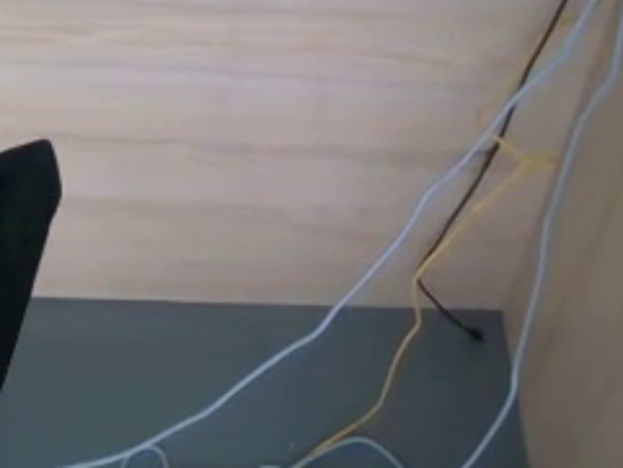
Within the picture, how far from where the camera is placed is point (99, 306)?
4.105 ft

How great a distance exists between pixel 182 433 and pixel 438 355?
369mm

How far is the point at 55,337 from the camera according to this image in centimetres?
121.8

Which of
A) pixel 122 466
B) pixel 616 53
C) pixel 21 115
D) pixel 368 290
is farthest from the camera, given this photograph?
pixel 368 290

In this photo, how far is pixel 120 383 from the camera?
118.3cm

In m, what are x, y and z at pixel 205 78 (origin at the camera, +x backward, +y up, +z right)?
(-0.975, 0.174, -0.119)

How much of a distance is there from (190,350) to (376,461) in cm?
29.9

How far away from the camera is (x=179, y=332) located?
1.234m

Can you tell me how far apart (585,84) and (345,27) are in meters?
0.283

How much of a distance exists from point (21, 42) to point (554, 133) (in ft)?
2.026

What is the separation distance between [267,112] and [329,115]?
0.073 m

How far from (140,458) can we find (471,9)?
2.264 ft

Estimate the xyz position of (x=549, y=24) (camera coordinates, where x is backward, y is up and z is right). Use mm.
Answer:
(-921, 225, 258)

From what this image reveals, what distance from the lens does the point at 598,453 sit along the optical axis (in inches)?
36.49

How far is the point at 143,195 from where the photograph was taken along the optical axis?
111.3 centimetres

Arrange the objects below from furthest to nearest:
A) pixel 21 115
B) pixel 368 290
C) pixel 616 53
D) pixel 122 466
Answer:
pixel 368 290, pixel 122 466, pixel 21 115, pixel 616 53

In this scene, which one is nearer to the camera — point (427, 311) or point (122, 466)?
point (122, 466)

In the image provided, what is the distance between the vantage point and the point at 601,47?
0.922 metres

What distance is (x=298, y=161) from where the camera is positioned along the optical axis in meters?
1.072

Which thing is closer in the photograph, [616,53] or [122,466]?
[616,53]

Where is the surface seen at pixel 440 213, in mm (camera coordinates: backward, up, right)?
(-1133, 25, 171)

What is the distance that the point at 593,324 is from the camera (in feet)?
3.113
